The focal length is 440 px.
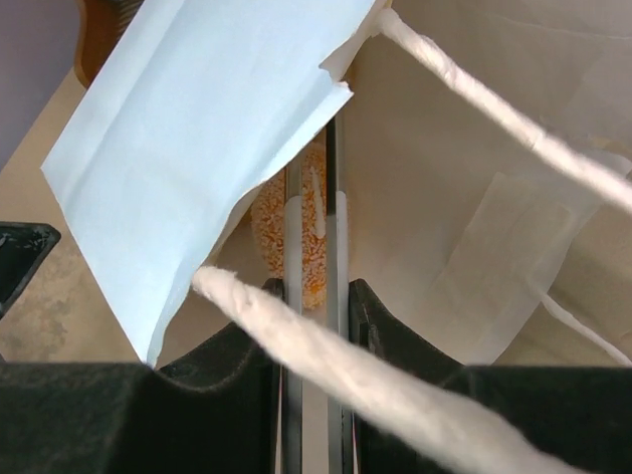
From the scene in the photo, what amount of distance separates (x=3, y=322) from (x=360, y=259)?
37.7cm

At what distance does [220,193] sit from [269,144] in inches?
1.04

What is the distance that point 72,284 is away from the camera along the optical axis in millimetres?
408

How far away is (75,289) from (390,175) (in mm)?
308

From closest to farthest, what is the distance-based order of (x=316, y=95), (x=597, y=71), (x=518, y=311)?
(x=316, y=95) → (x=518, y=311) → (x=597, y=71)

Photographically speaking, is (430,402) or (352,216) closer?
(430,402)

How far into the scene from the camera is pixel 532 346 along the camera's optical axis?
0.785 feet

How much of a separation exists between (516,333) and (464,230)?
7.0cm

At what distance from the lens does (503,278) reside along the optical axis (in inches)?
10.09

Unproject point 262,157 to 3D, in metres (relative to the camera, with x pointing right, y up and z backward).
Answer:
(-0.019, 0.029, -0.157)

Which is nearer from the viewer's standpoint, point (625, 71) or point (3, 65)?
point (625, 71)

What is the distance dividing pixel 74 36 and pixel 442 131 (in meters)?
0.478

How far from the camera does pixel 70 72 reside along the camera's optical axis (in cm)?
51.7

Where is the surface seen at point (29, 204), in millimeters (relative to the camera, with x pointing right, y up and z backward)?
(-312, 36, -472)

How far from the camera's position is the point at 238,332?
9.6cm

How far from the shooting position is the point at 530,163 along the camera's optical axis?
27.0cm

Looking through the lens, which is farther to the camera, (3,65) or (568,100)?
(3,65)

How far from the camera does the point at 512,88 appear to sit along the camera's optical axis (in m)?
0.289

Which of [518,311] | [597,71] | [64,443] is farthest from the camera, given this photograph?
[597,71]

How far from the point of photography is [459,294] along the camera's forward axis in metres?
0.264

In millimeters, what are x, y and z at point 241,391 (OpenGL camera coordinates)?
(-11, -23, -64)

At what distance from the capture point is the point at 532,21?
0.298 m

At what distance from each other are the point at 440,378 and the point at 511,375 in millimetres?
38
